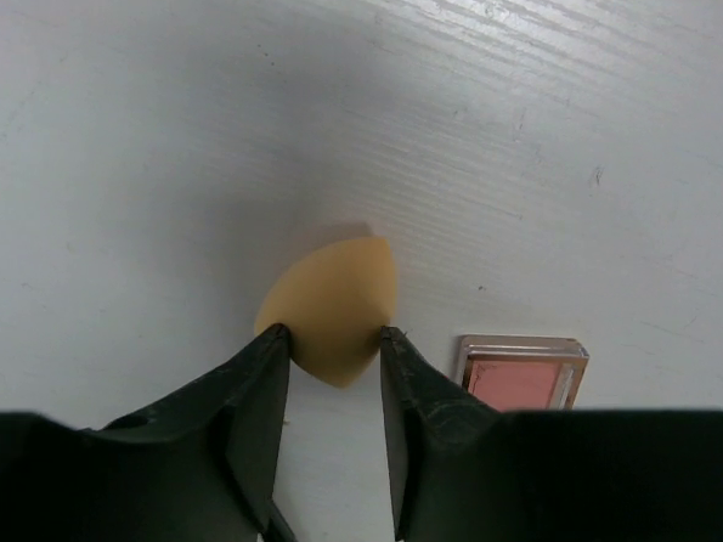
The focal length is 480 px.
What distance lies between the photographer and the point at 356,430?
20.5 cm

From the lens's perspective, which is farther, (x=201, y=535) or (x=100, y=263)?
(x=100, y=263)

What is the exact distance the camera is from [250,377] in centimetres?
9.9

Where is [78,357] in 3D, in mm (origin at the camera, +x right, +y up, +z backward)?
(-113, -35, -185)

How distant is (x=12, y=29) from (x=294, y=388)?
0.487 ft

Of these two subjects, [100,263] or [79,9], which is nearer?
[79,9]

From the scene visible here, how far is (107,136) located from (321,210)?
0.070m

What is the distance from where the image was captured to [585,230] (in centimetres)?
16.3

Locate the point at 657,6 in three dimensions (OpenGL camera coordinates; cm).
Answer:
(8.1, 7.2, -13.3)

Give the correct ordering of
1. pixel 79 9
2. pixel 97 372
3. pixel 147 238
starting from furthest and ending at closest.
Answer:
pixel 97 372, pixel 147 238, pixel 79 9

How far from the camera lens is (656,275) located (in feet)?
0.561

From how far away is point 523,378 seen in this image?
188 millimetres

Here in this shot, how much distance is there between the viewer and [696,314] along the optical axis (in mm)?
179

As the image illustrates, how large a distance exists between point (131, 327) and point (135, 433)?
0.128 m

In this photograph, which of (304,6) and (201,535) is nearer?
(201,535)

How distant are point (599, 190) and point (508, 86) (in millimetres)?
46

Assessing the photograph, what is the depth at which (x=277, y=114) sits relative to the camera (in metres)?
0.144

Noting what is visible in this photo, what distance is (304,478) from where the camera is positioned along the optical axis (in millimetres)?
218

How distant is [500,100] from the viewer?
143 millimetres

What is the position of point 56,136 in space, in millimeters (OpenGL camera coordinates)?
(-95, 42, -146)

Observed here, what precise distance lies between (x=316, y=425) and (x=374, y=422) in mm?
25

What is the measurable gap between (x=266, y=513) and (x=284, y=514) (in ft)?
0.427

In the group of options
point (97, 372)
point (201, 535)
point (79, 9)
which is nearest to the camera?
point (201, 535)
